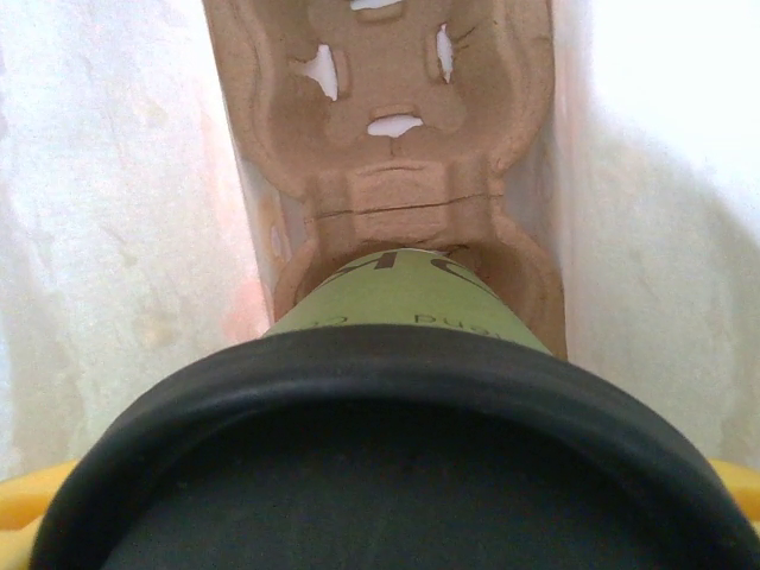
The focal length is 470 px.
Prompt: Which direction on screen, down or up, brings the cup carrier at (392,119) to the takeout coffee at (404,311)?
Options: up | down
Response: down

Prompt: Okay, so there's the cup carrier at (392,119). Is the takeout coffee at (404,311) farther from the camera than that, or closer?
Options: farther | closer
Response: closer

